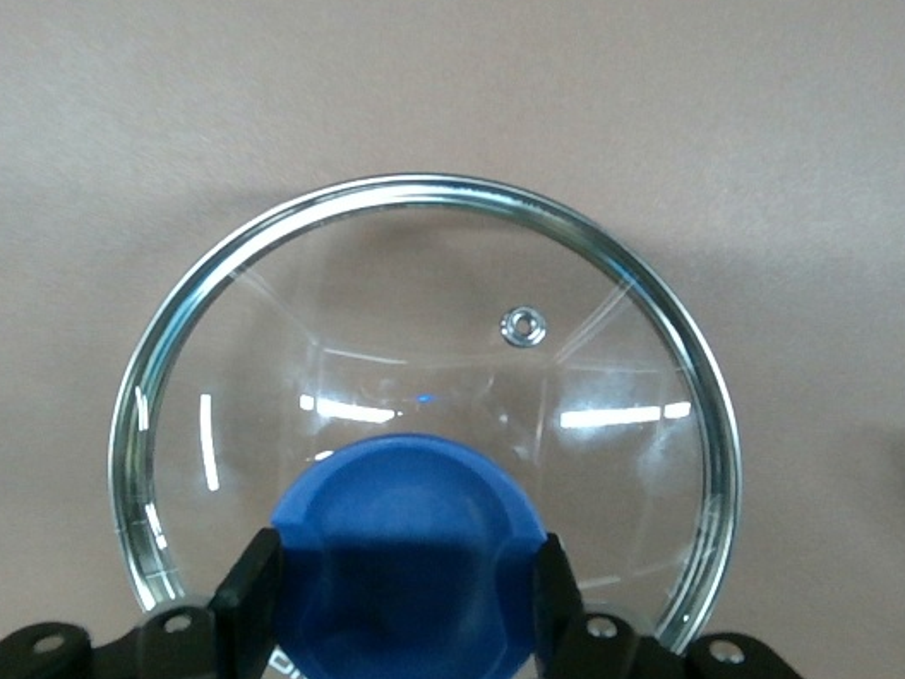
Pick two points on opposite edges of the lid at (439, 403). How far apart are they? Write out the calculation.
Real span ≈ 17.0 cm
Edges: (123, 380), (732, 425)
Apparent span = √((732 − 123)² + (425 − 380)²) = 611 px
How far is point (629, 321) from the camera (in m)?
0.255
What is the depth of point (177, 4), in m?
0.225
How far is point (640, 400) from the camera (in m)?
0.259
